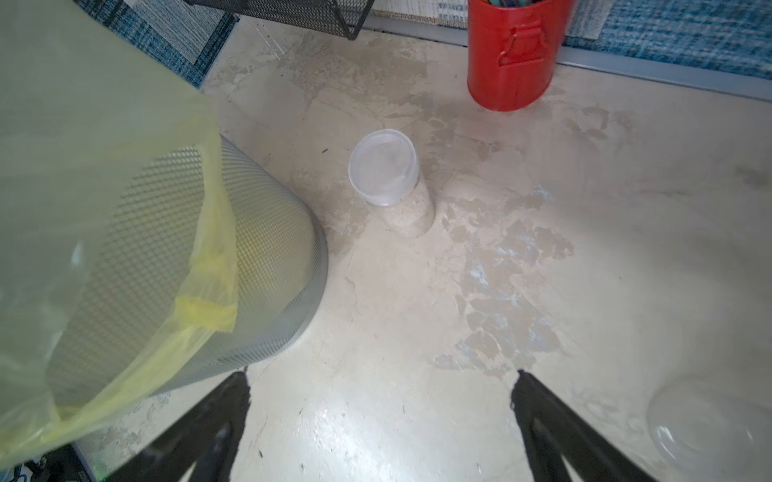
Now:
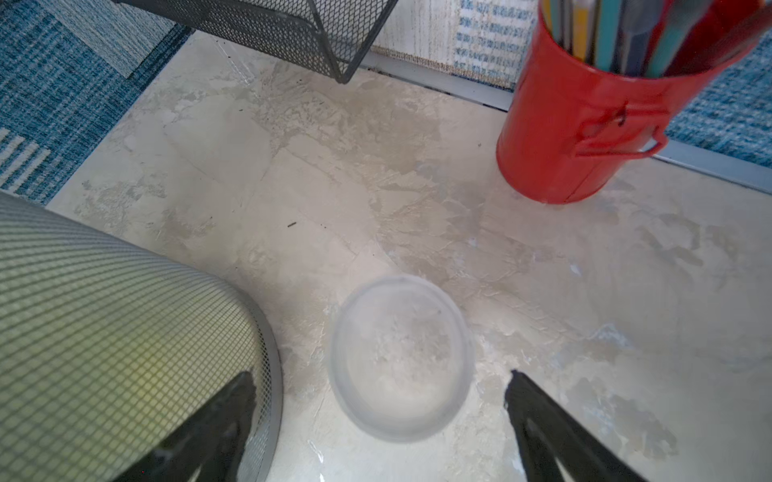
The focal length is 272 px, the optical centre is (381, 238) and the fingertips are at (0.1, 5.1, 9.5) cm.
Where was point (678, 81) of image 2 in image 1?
[544, 5]
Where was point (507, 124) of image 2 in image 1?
[469, 56]
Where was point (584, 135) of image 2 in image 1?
[504, 52]
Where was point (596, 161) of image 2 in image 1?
[516, 70]
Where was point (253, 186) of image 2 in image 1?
[296, 129]
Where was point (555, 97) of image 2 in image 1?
[481, 29]
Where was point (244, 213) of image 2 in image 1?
[291, 148]
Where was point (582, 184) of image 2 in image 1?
[519, 92]
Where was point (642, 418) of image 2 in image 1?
[554, 238]
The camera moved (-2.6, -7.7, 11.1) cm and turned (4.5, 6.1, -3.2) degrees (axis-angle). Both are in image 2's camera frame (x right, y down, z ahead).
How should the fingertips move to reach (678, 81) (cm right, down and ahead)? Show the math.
Same point in image 1: (544, 5)
Lens distortion: small
Without the rotation = (544, 5) rotated by (-4.5, -6.1, 3.2) degrees = (510, 58)
Shift in x = 510 - 678 = -168 px
Pixels from centre = 510 - 381 = 129 px
Depth = (focal length · move right - pixels from centre · move ahead) / shift = (272 · (-2.6) - 129 · 11.1) / (-168) = (-707.2 - 1431.9) / (-168) = -2139.1 / (-168) = 12.7 cm
Right of the camera ≈ 14.0 cm
Down from the camera ≈ -6.9 cm
Offset = (right, down, depth) - fingertips = (14.0, -6.9, 12.7) - (0.1, 5.1, 9.5) = (13.9, -12.0, 3.2) cm
If I closed now, would that point be between the fingertips? no
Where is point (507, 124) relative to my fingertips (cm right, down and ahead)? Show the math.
Same point in image 1: (469, 56)
Lens distortion: small
Without the rotation = (469, 56) rotated by (-4.5, -6.1, 3.2) degrees = (443, 94)
Shift in x = 443 - 507 = -64 px
Pixels from centre = 443 - 381 = 62 px
Depth = (focal length · move right - pixels from centre · move ahead) / shift = (272 · (-2.6) - 62 · 11.1) / (-64) = (-707.2 - 688.2) / (-64) = -1395.4 / (-64) = 21.8 cm
Right of the camera ≈ 10.2 cm
Down from the camera ≈ -8.6 cm
Offset = (right, down, depth) - fingertips = (10.2, -8.6, 21.8) - (0.1, 5.1, 9.5) = (10.1, -13.7, 12.3) cm
If I closed now, would that point be between the fingertips? no
